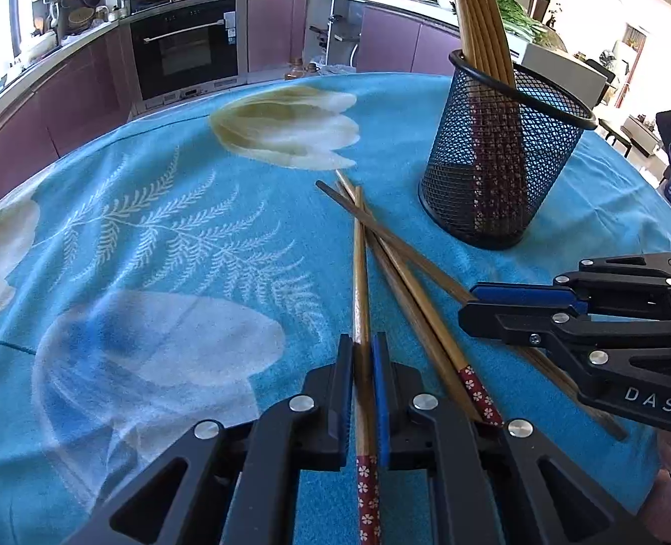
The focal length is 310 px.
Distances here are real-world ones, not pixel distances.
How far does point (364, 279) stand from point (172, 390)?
0.10m

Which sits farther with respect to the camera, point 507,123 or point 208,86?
point 208,86

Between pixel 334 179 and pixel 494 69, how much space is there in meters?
0.12

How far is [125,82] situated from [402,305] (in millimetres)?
2399

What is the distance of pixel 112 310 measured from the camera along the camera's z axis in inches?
4.98

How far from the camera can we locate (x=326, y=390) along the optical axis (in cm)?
8.7

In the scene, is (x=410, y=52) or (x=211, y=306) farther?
(x=410, y=52)

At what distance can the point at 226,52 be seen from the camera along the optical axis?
1.69m

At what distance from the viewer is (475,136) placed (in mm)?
131

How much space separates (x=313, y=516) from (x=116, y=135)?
0.29 m

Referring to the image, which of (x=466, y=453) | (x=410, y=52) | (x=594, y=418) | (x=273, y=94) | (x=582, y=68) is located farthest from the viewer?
(x=410, y=52)

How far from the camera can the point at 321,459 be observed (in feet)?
0.21

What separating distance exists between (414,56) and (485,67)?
3.173 ft

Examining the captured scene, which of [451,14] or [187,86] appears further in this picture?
[187,86]

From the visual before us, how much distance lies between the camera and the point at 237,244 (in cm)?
15.7

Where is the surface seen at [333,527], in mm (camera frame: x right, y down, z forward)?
(-3, 93, 84)

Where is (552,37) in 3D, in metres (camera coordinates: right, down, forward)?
(1.540, -1.725, 1.314)

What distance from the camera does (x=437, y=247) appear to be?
0.540ft

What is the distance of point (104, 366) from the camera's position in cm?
11.0

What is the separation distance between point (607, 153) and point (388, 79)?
34.8 cm

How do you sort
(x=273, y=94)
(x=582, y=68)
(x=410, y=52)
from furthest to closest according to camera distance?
(x=410, y=52)
(x=582, y=68)
(x=273, y=94)

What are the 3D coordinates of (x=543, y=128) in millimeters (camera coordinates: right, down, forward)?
(92, -64, 104)

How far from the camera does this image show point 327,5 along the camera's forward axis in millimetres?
1244
